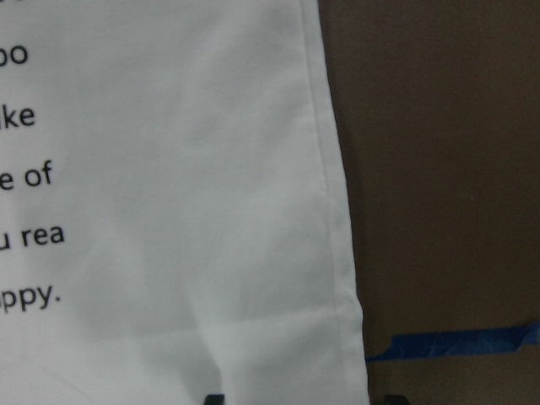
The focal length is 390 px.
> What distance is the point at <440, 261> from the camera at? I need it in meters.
0.147 meters.
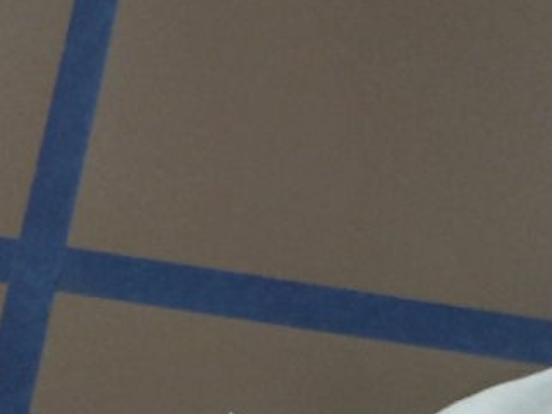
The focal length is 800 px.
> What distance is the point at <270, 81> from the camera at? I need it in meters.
0.188 meters.
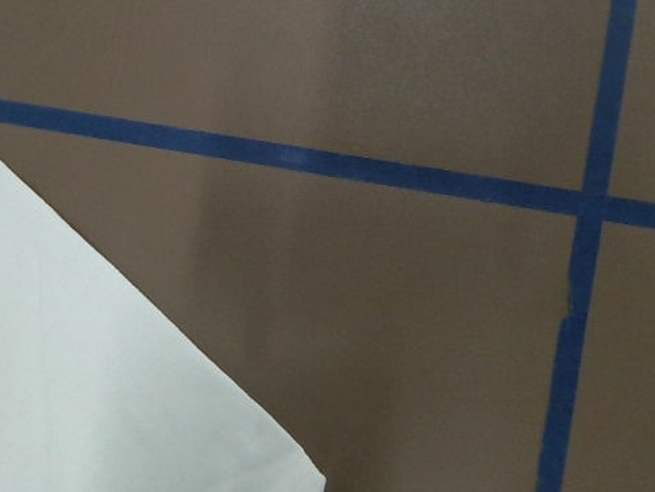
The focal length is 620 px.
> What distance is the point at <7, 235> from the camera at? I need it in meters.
0.262 meters.
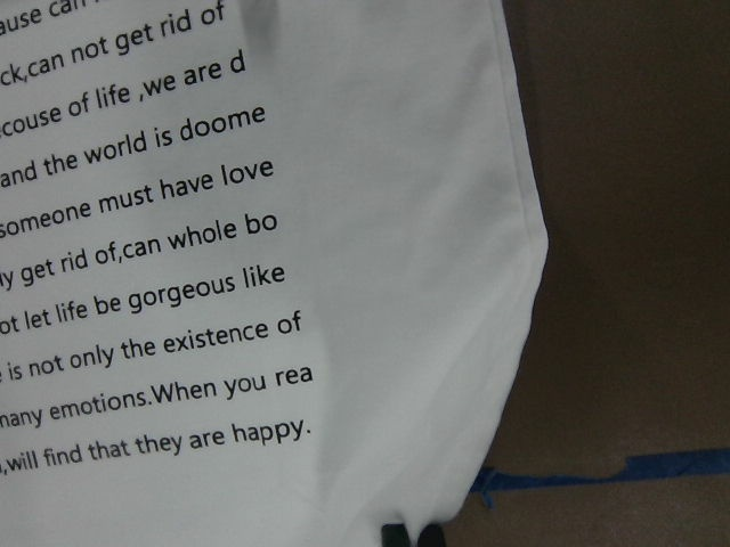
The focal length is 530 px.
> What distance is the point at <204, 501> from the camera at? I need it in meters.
0.243 meters.
